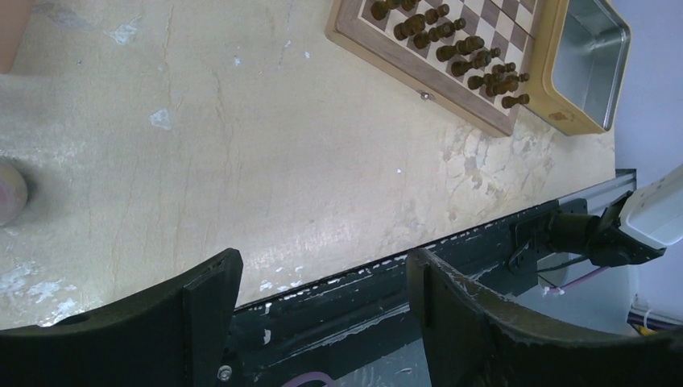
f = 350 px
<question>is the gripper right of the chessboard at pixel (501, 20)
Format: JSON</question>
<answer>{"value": false}</answer>
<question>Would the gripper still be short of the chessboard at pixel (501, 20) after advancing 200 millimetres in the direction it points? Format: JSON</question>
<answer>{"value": true}</answer>
